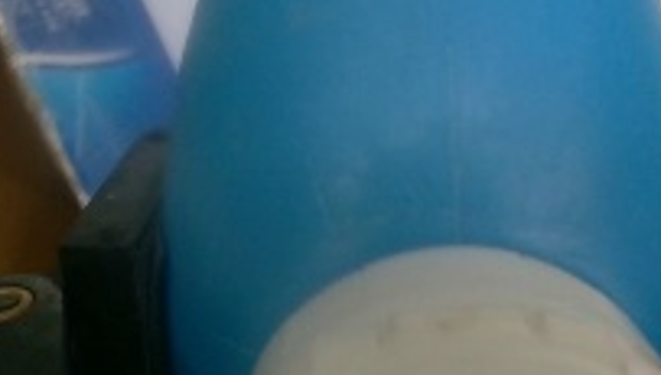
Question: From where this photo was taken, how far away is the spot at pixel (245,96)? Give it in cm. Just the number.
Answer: 7.5

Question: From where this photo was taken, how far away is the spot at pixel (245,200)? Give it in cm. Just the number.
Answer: 7.4

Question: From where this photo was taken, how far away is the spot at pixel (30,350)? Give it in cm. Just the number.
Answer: 6.5

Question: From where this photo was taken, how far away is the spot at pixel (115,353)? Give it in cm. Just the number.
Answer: 7.7

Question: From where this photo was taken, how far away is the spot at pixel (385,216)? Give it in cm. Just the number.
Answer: 6.9

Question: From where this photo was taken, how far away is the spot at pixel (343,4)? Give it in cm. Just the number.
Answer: 7.3

